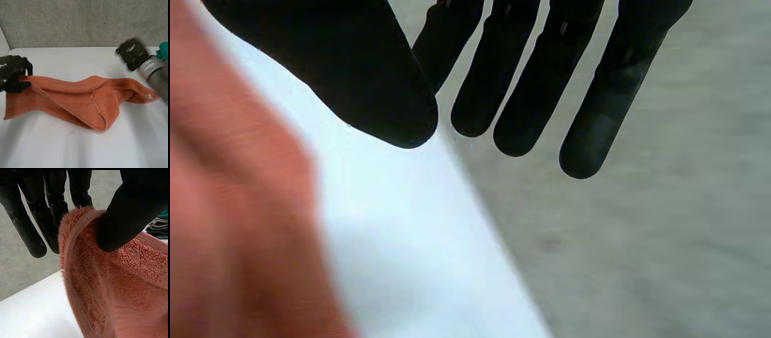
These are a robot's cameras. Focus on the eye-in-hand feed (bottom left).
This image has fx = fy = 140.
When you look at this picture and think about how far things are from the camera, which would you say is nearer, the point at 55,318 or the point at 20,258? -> point at 55,318
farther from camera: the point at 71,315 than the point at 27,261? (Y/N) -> N
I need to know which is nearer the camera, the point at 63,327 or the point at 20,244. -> point at 63,327
